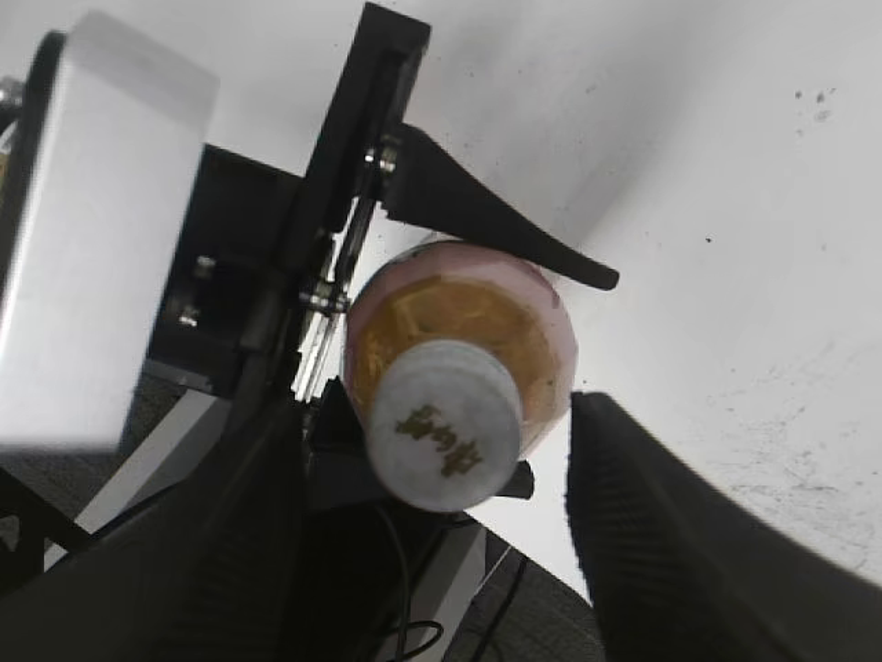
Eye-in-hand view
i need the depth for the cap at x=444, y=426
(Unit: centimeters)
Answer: Looks like 12 centimetres.
